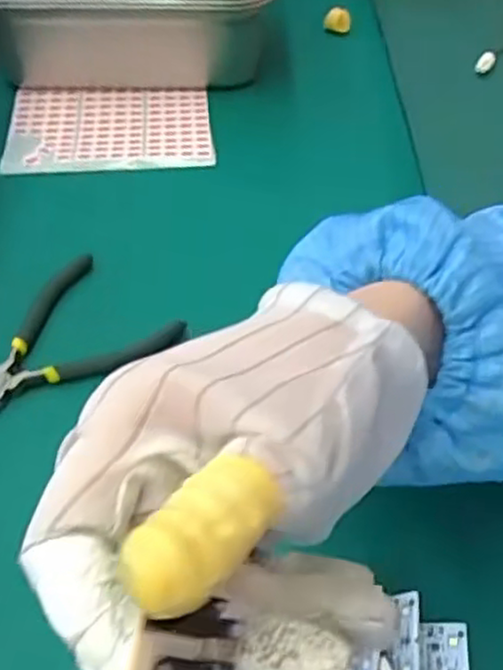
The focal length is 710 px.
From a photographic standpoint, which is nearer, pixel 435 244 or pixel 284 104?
pixel 435 244

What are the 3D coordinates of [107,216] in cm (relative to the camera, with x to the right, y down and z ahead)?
(-9.8, -8.1, 49.5)

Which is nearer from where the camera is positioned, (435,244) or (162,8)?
(435,244)

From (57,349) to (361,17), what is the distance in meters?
0.461

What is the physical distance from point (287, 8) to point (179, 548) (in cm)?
65.4

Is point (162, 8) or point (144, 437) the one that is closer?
point (144, 437)

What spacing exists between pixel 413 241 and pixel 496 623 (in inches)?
6.78

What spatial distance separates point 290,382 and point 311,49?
55.3cm

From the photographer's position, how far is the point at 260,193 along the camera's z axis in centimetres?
54.5

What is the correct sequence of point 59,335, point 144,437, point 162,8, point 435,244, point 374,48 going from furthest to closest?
point 374,48
point 162,8
point 59,335
point 435,244
point 144,437

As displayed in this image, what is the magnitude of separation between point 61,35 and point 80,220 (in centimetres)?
19.4

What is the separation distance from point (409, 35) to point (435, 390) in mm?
545

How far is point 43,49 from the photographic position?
23.52 inches

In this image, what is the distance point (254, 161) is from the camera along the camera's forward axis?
1.826 feet

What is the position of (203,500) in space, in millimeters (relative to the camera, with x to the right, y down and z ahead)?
(-10, 34, 144)

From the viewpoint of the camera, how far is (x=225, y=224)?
0.523 m

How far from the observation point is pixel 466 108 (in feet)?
2.005

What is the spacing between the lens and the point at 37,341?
1.399 ft

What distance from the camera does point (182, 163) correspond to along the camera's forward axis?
0.539 metres

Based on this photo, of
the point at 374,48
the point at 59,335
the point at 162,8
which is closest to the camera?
the point at 59,335

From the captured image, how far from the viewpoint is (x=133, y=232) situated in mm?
496

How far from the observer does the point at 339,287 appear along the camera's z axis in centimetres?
26.4

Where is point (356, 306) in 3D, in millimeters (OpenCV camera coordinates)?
(29, -8, 192)
